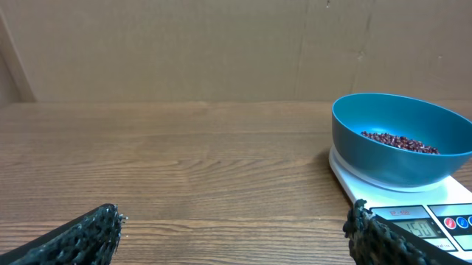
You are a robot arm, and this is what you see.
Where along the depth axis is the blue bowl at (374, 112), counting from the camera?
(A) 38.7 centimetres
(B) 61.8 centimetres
A
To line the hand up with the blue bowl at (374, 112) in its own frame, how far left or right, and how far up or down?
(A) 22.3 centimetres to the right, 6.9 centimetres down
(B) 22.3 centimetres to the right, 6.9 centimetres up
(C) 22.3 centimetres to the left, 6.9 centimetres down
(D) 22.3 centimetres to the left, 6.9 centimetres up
A
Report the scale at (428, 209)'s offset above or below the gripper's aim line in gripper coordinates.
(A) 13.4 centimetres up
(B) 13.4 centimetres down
B
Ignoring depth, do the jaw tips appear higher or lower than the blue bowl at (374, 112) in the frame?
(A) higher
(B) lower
B
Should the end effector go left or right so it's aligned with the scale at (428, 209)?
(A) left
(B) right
B
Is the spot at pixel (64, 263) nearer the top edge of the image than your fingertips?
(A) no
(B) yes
A
